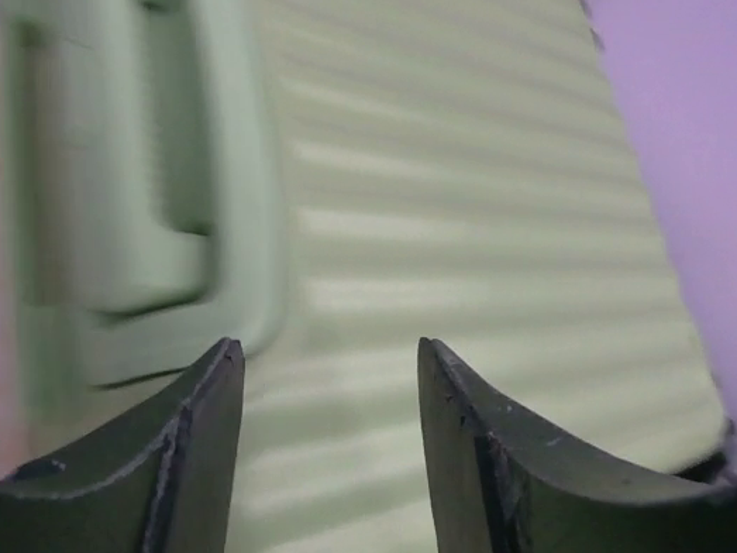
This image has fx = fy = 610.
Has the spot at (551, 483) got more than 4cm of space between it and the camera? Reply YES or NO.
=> YES
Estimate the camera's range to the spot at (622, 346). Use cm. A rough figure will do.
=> about 35cm
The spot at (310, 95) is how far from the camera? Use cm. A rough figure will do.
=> about 27cm
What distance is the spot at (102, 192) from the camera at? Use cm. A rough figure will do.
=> about 20cm
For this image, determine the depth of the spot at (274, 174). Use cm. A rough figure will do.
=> about 23cm
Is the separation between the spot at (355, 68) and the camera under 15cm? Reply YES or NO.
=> NO
